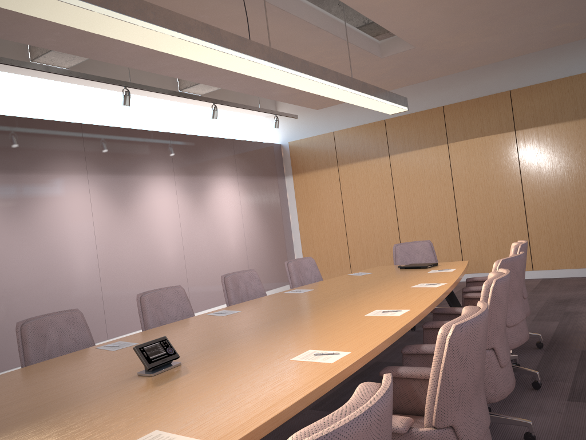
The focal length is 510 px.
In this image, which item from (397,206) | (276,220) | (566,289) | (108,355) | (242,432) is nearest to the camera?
(242,432)

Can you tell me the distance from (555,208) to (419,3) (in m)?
4.93

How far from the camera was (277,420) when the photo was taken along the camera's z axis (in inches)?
65.5

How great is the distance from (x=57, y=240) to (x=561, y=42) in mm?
6583

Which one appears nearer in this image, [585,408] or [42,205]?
[585,408]

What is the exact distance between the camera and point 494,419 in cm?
285

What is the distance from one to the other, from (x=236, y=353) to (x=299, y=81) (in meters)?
2.11

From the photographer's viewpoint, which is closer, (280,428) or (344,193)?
(280,428)

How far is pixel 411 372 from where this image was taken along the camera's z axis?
7.65 ft

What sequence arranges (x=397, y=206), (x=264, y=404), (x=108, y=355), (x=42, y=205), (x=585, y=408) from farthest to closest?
1. (x=397, y=206)
2. (x=42, y=205)
3. (x=585, y=408)
4. (x=108, y=355)
5. (x=264, y=404)

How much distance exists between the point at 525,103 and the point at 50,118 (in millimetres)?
7046

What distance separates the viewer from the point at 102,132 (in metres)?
7.04

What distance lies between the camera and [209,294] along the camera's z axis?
844 cm

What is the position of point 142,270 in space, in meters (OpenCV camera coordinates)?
(-2.19, 0.73, 7.36)

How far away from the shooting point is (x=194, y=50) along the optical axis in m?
2.85

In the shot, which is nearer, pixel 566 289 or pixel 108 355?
pixel 108 355

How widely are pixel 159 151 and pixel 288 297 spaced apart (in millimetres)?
4464

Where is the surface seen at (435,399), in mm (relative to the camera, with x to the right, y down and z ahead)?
(499, 624, 1772)

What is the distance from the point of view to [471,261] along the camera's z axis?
864 centimetres

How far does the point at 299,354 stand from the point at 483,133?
7.09 m

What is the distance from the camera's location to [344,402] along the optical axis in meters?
3.76

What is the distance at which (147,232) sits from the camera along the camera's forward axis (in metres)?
7.52

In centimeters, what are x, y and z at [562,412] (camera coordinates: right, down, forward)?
(166, 119, 313)
